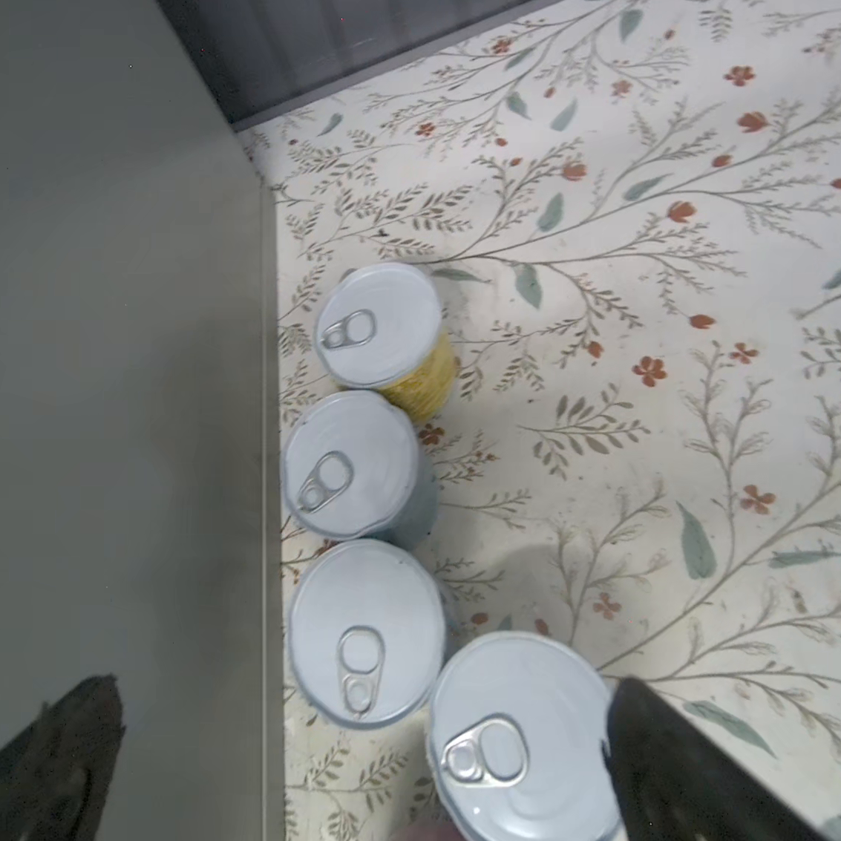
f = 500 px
Question: I'm wondering whether the pale-lidded can seen at <381, 338> is less wide than 100 mm.
A: No
B: Yes
Answer: B

Question: What distance is the pale-lidded can seen at <381, 338> from the camera at?
A: 191 mm
B: 132 mm
C: 278 mm
Answer: C

